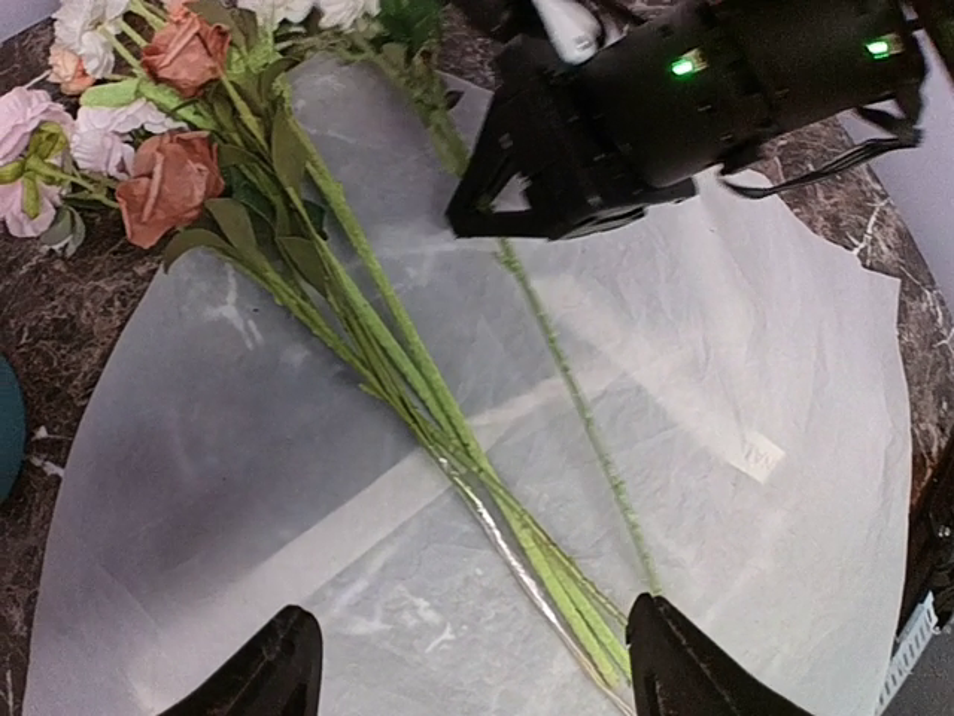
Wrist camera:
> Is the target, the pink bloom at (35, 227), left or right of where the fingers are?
left
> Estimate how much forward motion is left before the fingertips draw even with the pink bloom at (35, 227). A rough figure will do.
about 147 mm
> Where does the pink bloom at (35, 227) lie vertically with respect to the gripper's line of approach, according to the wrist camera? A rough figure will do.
70 mm up
